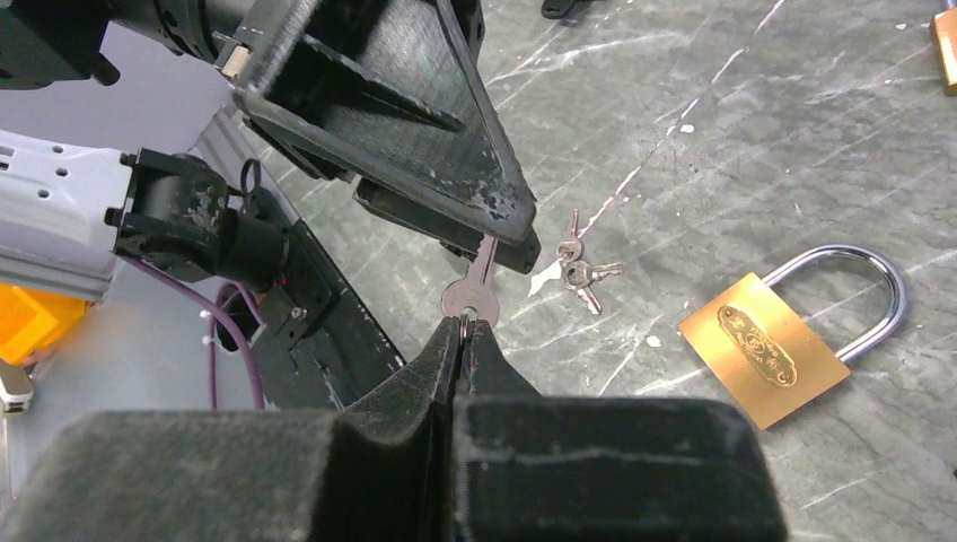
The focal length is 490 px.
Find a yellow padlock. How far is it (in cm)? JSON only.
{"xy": [772, 361], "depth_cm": 24.4}
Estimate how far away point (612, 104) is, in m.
0.354
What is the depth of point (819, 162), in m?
0.275
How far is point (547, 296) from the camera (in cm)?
33.4
